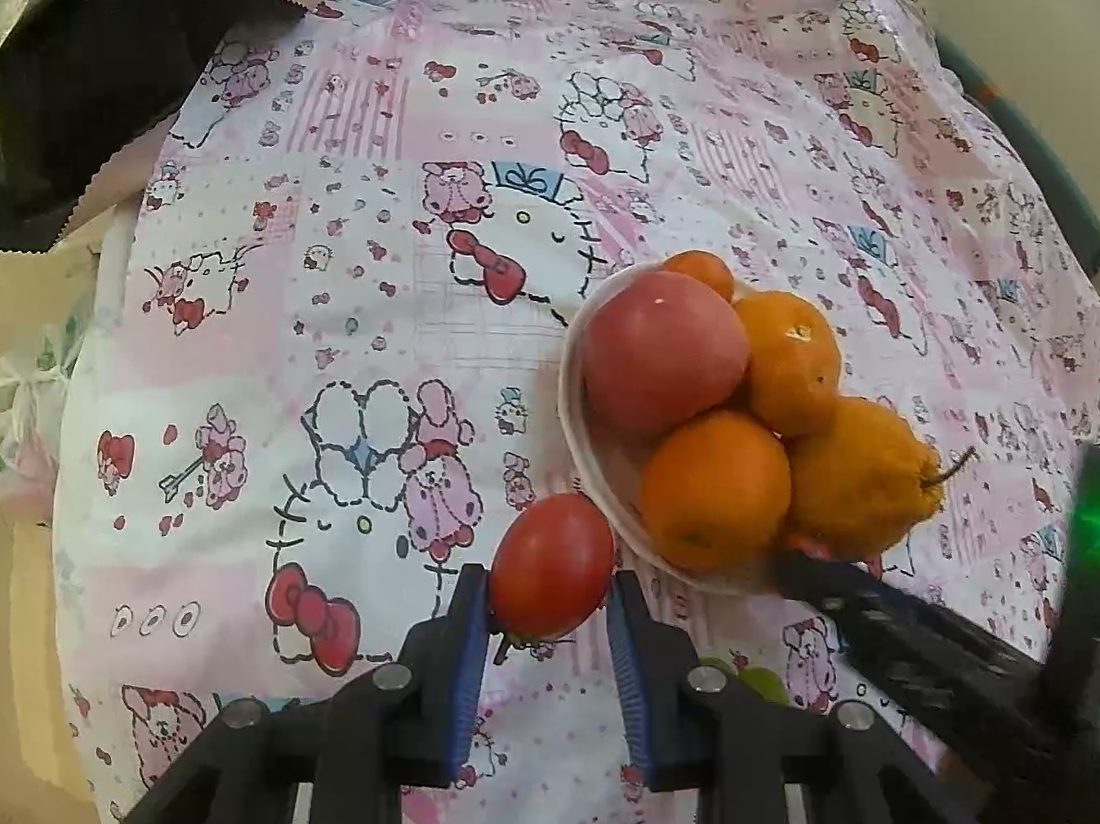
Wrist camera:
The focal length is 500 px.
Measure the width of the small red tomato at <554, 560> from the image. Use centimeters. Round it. 3 centimeters
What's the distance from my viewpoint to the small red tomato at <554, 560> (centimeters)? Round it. 11 centimeters
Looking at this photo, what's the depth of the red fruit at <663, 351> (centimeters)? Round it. 20 centimeters
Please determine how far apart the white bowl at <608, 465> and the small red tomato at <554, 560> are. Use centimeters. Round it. 14 centimeters
